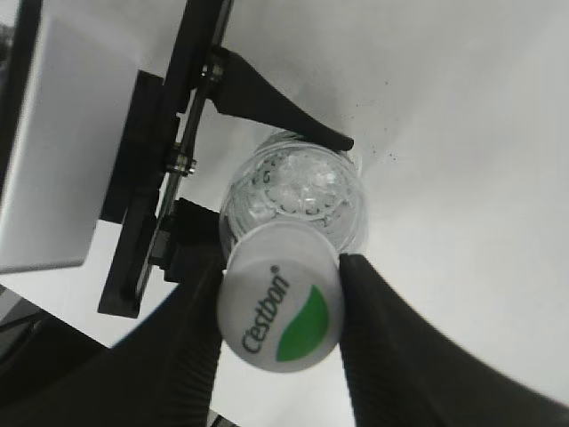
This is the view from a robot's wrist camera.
What depth would a depth sensor at the camera report for the cap at (280, 310)? (in meters) -> Looks like 0.097 meters.
What depth would a depth sensor at the camera report for point (101, 259)? (in meters) -> Looks like 0.299 meters.
What depth would a depth sensor at the camera report for point (262, 374)? (in meters) -> Looks like 0.313 meters.
What depth would a depth sensor at the camera report for point (338, 412)? (in meters) -> Looks like 0.314 meters.
What depth would a depth sensor at the camera report for point (212, 171)? (in meters) -> Looks like 0.274 meters.
What depth would a depth sensor at the camera report for point (528, 29)? (in meters) -> Looks like 0.235 meters.
